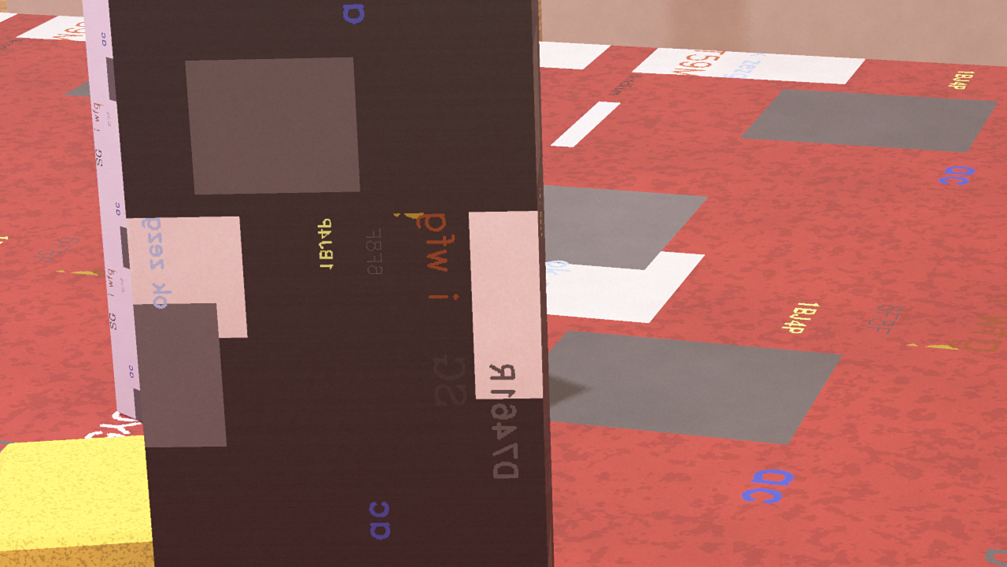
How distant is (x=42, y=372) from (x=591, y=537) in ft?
0.70

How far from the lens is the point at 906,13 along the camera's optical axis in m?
4.45

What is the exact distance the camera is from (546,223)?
0.97 metres

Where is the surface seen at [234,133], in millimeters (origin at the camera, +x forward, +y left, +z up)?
(556, 55, 31)

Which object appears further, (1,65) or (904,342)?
(1,65)

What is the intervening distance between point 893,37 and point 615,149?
3471mm

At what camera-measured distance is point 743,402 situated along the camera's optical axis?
808mm

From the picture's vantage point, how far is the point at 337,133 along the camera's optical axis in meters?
0.56

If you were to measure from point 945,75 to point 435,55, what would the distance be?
2.065ft

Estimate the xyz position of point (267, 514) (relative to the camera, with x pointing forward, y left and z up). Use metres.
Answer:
(0.585, 0.051, -0.049)

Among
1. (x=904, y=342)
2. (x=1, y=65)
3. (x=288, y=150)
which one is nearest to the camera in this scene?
(x=288, y=150)

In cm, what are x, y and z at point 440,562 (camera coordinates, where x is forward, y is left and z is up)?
(58.7, 1.4, -6.0)

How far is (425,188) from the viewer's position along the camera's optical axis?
55.9cm

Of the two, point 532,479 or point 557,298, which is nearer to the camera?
point 532,479

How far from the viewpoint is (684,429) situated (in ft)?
2.59

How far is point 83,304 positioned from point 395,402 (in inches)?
13.96

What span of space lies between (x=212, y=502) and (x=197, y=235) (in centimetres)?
6.0

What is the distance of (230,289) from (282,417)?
3.0 cm

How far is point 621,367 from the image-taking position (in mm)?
838

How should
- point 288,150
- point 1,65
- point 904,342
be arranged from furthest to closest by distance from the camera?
point 1,65
point 904,342
point 288,150

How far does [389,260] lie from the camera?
0.56 m

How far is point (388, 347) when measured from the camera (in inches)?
22.47

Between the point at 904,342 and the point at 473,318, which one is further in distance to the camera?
the point at 904,342
